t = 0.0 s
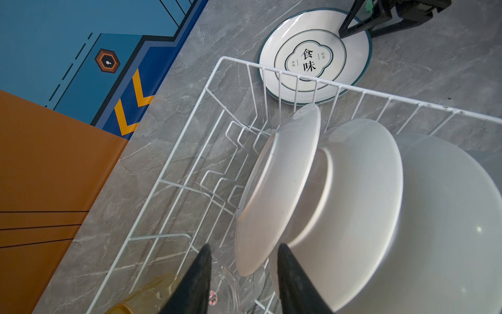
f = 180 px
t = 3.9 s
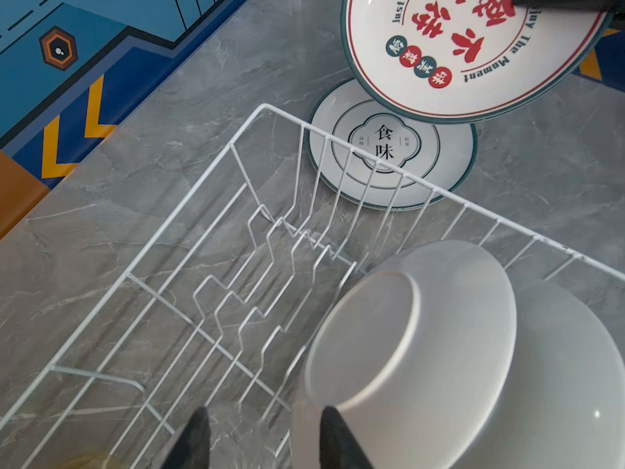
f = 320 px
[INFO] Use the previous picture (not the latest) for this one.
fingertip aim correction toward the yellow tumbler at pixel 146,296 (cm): left: 13.8, down: 19.6
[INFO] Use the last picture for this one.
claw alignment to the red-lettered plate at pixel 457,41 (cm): right: 17.5, up: 11.0
